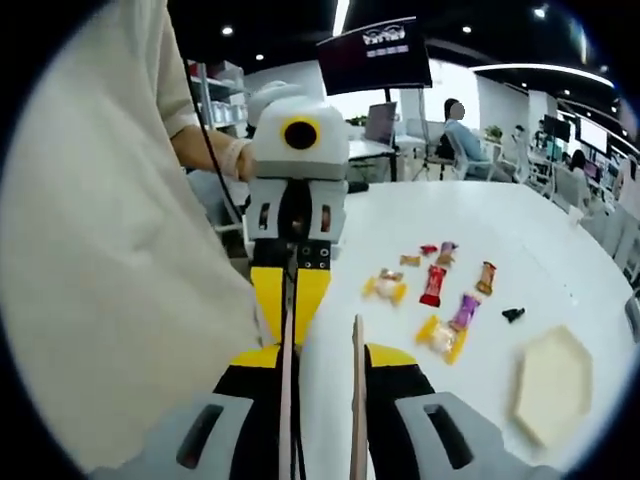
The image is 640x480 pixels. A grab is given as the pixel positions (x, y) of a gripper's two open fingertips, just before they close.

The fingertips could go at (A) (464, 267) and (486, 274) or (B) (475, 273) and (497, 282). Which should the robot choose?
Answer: B

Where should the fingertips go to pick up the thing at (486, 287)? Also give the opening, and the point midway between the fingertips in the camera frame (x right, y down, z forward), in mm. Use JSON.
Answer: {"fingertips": [[476, 274], [496, 283]], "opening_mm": 50, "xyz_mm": [323, 61, 328]}

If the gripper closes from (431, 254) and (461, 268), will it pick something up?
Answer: Yes

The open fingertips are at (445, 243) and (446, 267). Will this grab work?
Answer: Yes

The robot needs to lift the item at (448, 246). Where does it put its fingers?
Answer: [[435, 251], [455, 257]]

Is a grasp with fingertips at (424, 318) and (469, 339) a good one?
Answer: Yes

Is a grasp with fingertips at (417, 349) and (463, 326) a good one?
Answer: No

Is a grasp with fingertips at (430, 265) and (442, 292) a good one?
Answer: No

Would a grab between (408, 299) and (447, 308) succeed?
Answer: No

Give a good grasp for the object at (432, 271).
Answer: [[422, 281], [446, 288]]

